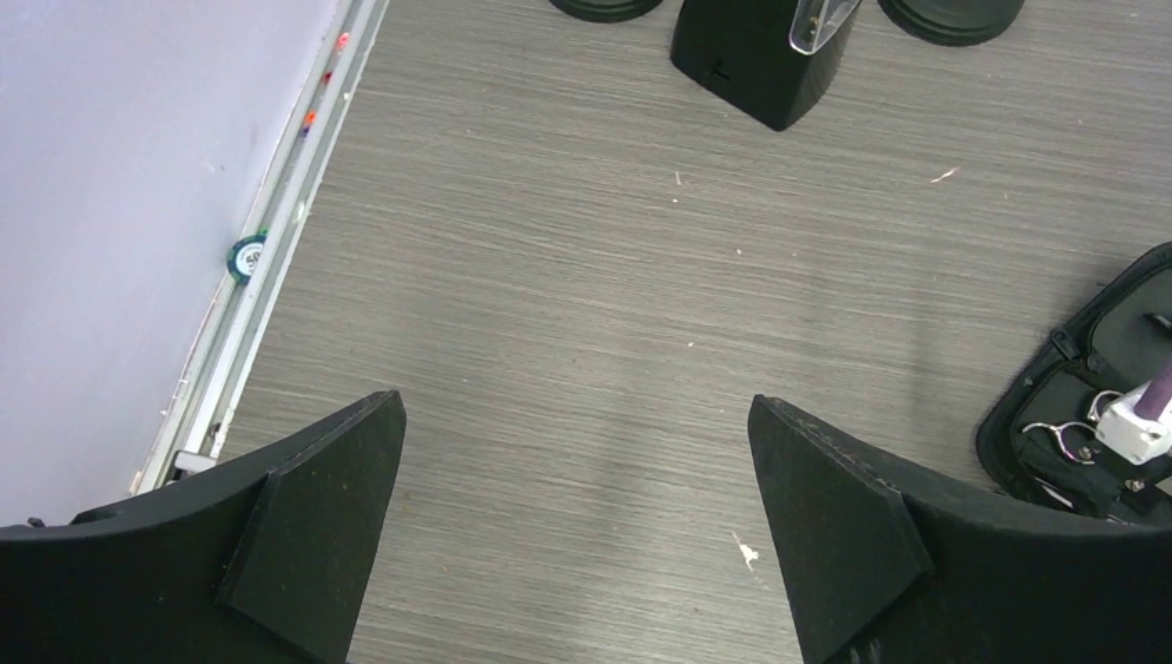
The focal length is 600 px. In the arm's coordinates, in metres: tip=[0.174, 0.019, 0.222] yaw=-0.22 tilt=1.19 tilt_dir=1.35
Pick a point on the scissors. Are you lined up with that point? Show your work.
Scissors: at (1080, 457)
Where the gripper would land if lowered straight down: (580, 479)
Offset right in the image ≈ 0.287 m
Offset up in the image ≈ 0.010 m
Image right, in the arm's axes = (cos(yaw), sin(yaw)) = (cos(-0.22), sin(-0.22)) = (0.976, -0.218)
Image up, in the arm's axes = (-sin(yaw), cos(yaw)) = (0.218, 0.976)
Move = offset right × image right + offset up × image up = 0.287 × (0.976, -0.218) + 0.010 × (0.218, 0.976) = (0.282, -0.053) m
Target = tip + move = (0.174, 0.019) + (0.282, -0.053) = (0.456, -0.034) m
Distance to move = √(0.282² + (-0.053)²) = 0.287 m
Lined up (within 0.02 m)? 0.287 ≥ 0.02, so no
